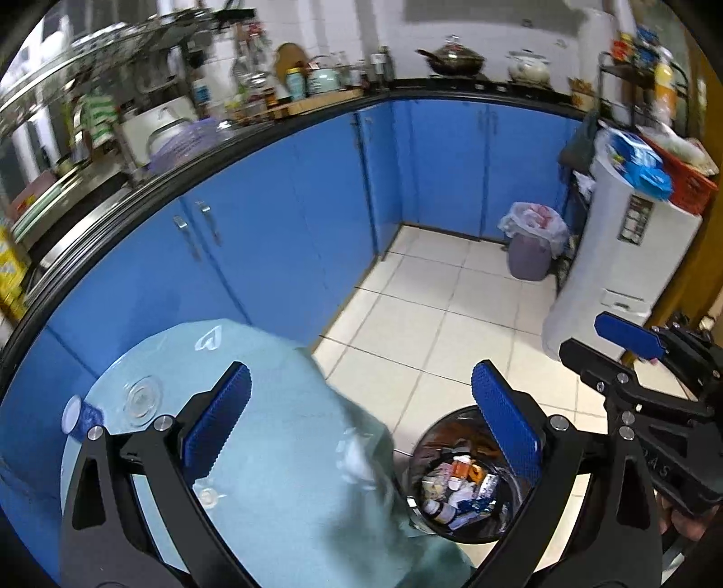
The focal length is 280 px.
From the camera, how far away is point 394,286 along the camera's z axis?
4.106 feet

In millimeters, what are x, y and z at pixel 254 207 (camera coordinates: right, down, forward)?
(-262, -205, 632)

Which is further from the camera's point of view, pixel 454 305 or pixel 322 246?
pixel 454 305

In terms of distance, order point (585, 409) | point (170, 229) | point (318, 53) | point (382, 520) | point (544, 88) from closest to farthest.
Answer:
1. point (382, 520)
2. point (170, 229)
3. point (585, 409)
4. point (544, 88)
5. point (318, 53)

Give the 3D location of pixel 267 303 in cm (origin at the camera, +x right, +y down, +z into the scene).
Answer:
(-26.3, 3.5, 76.1)

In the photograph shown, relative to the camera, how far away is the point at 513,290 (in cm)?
112.7

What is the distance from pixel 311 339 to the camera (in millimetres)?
1011

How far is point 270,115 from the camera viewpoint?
2.273ft

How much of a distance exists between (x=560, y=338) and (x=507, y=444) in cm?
98.4

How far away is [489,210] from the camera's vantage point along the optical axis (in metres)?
1.251

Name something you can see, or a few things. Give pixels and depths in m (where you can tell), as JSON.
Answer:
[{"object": "pale blue cloth", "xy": [271, 452], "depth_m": 0.234}, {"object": "white bag", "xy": [518, 222], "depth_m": 1.000}, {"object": "white appliance", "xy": [601, 281]}, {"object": "black round trash bin", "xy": [420, 457]}]

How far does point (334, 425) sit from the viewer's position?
251mm

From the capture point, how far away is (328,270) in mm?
1016

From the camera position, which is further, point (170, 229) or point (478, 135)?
point (478, 135)

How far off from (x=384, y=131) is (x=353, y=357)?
3.195 ft

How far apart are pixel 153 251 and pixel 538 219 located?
1340 mm

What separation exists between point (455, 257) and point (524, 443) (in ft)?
4.485

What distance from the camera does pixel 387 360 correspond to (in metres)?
0.980
